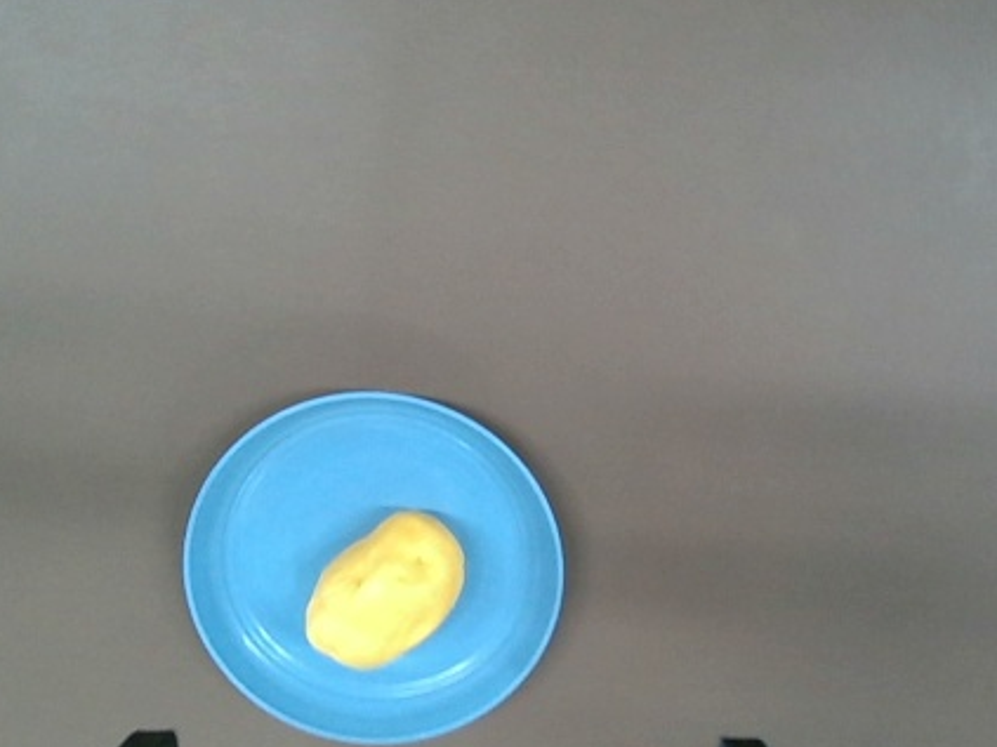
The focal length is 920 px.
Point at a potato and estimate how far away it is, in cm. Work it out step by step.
Location: (383, 585)
Endpoints: (325, 654), (449, 531)
Apparent size = sqrt((449 - 325)**2 + (654 - 531)**2) = 175 px
Actual size ~ 8.8 cm
Distance from the camera = focal length * actual size / apparent size = 920 * 8.8 / 175 = 46.3 cm
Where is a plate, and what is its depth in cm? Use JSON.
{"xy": [243, 562], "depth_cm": 49.1}
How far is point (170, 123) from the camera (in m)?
0.443
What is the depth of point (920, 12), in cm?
43.2
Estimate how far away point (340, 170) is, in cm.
44.9
